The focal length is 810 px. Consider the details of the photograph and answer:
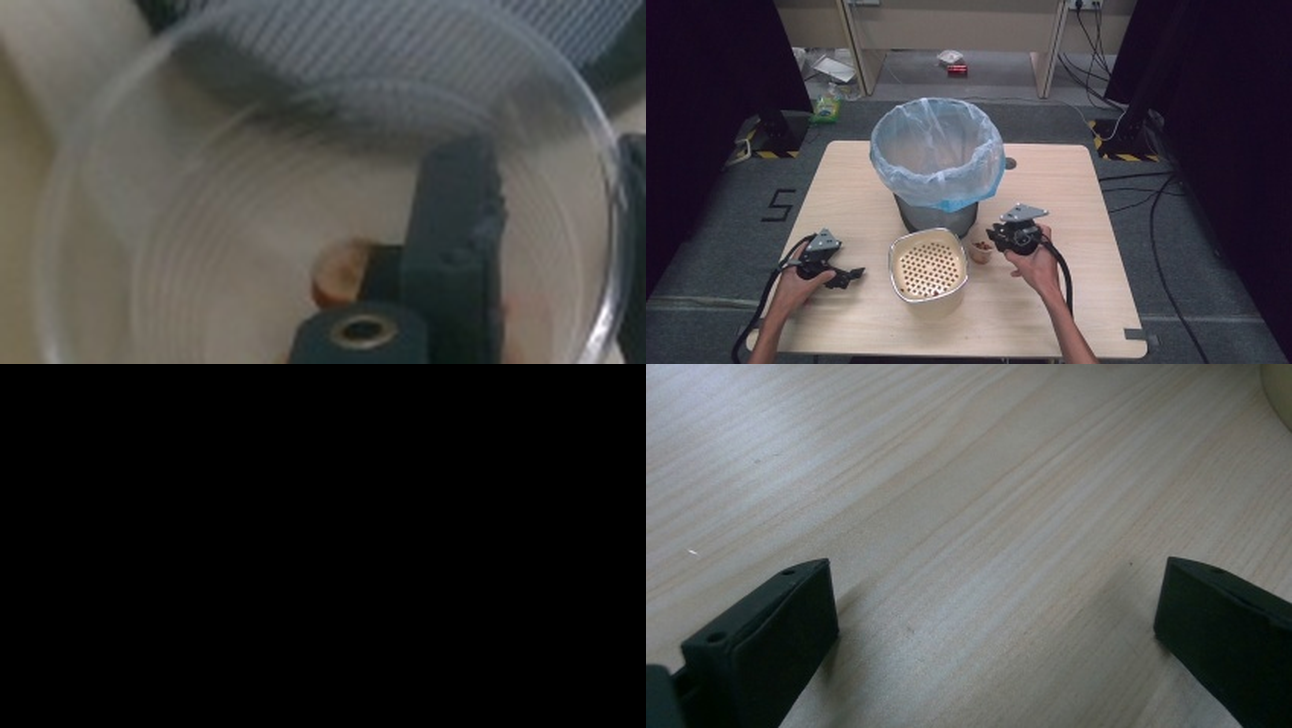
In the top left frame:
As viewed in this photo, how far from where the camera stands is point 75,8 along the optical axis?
0.863 feet

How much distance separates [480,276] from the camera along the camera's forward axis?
7.5 cm

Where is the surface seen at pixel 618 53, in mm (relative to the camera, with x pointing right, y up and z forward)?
(77, 33, 200)

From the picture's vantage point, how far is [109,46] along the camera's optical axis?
0.830 feet

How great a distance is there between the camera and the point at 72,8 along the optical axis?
10.36 inches

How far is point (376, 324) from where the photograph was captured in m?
0.073

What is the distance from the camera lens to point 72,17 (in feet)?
0.859

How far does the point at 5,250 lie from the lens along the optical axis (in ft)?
0.491

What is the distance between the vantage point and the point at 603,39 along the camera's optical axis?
7.56 inches

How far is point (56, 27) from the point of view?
10.23 inches
